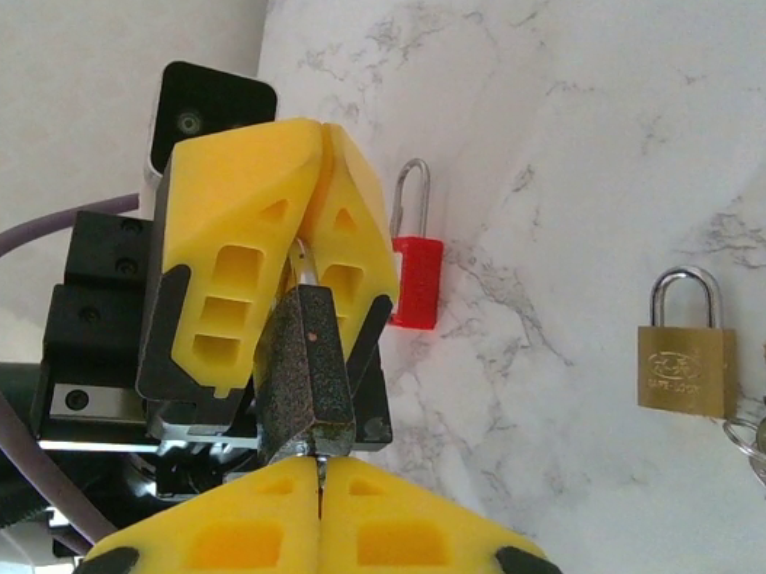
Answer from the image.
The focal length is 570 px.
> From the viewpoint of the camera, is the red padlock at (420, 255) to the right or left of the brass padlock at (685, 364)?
left
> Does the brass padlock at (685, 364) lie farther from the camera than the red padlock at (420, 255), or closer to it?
closer
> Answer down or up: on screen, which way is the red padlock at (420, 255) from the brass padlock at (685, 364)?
up
